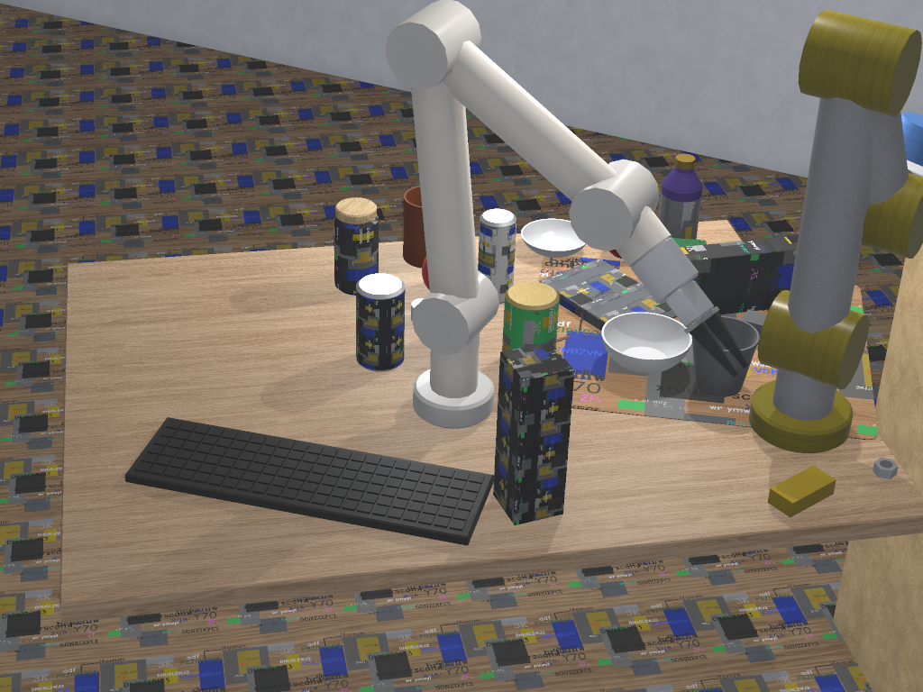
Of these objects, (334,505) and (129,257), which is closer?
(334,505)

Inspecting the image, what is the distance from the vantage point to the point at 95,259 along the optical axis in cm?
433.0

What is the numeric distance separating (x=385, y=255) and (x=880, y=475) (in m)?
0.84

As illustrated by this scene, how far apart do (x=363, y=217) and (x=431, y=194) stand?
372 millimetres

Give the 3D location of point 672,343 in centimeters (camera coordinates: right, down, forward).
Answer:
(29.6, -0.3, 227.0)

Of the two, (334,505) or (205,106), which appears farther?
(205,106)

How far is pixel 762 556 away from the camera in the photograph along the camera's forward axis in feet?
11.00

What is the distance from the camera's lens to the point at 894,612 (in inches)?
114.49

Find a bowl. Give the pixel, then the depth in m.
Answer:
[552, 238], 2.550 m

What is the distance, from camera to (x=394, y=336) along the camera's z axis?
2193 mm

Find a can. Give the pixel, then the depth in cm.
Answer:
[498,249], 233.0 cm

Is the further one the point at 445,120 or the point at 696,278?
the point at 696,278

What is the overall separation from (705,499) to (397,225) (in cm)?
264.1

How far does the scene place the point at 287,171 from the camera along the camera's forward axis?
4.81m

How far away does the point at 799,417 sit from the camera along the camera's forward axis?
6.845 ft

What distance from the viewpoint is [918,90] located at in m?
4.60

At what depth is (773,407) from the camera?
83.03 inches

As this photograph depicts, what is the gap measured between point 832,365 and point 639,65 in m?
3.06

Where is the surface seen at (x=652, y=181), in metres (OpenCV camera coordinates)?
(0.229, -0.197, 1.944)
